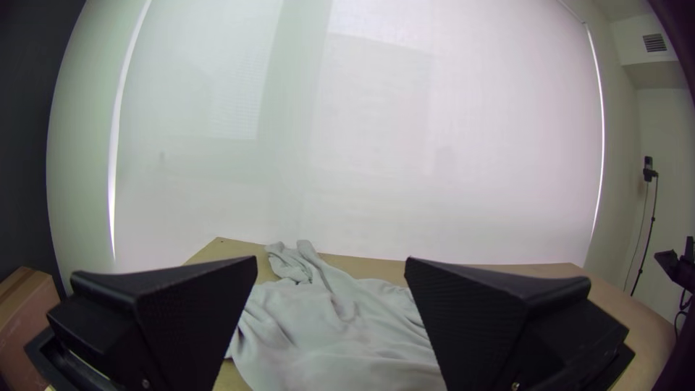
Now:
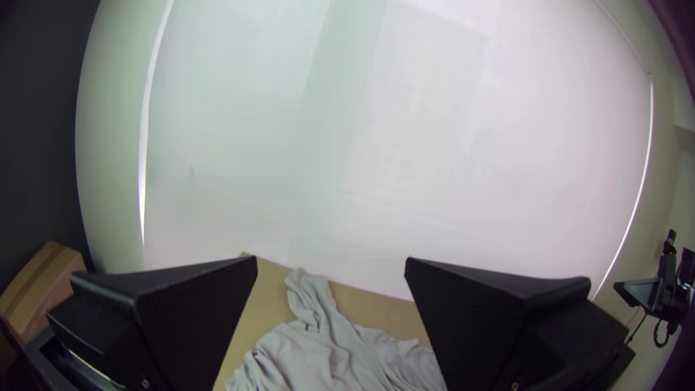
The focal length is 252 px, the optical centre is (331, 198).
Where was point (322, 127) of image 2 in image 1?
[285, 93]
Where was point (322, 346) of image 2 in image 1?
[320, 295]
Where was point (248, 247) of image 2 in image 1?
[222, 232]
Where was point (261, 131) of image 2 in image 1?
[228, 106]
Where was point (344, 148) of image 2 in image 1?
[307, 109]
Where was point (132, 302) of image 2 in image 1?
on the gripper
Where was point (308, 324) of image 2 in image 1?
[297, 280]
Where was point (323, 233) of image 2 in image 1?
[299, 198]
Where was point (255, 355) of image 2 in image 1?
hidden
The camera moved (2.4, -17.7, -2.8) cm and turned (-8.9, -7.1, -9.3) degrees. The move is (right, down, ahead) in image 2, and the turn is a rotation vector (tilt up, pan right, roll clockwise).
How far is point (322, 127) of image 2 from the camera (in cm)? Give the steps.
Match in image 1: (285, 93)
Lens distortion: too large to triangulate
Depth by eye ≈ 52.2 cm
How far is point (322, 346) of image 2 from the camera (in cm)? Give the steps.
Match in image 1: (320, 295)
Lens distortion: too large to triangulate
Depth by eye ≈ 37.9 cm
